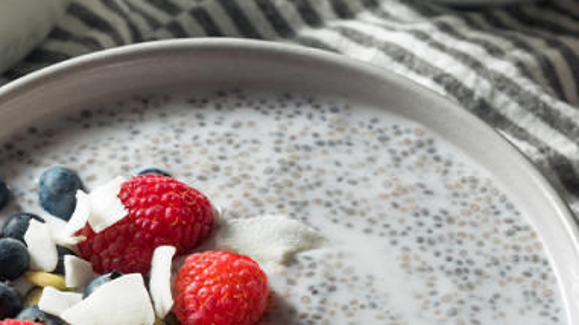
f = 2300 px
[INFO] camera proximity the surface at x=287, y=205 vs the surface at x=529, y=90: the surface at x=287, y=205
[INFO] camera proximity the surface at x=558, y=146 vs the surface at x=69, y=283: the surface at x=69, y=283
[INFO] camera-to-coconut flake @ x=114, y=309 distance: 48 cm
